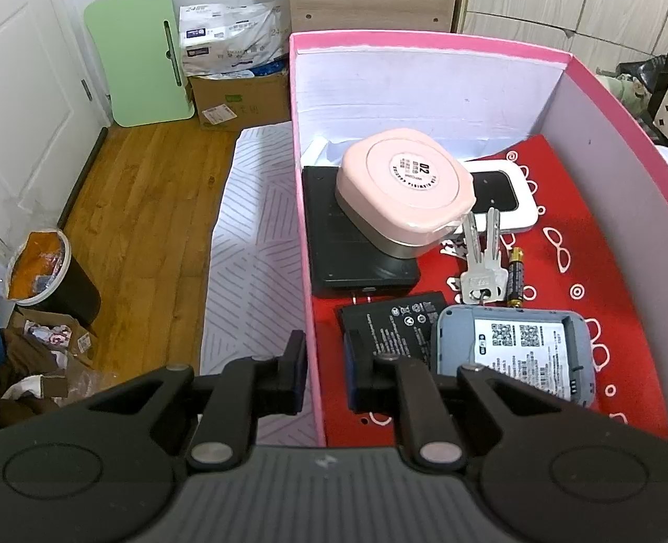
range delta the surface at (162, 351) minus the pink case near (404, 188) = 75.4 cm
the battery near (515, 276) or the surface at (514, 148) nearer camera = the battery near (515, 276)
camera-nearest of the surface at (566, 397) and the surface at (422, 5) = the surface at (566, 397)
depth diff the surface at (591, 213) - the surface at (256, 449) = 16.8 cm
